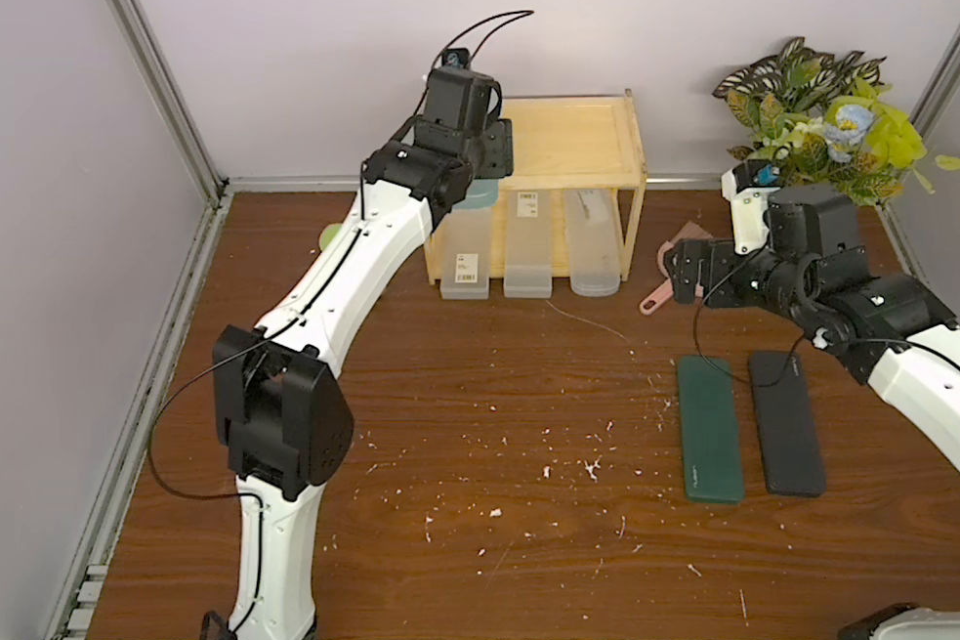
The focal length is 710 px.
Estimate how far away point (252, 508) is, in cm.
58.4
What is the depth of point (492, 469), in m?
0.912
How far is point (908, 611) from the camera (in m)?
0.664
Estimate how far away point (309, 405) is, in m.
0.514
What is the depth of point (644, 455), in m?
0.923
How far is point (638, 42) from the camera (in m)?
1.033
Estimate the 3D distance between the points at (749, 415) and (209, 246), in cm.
88.6
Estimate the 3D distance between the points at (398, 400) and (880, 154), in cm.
73.0
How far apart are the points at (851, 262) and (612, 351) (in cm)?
48.1
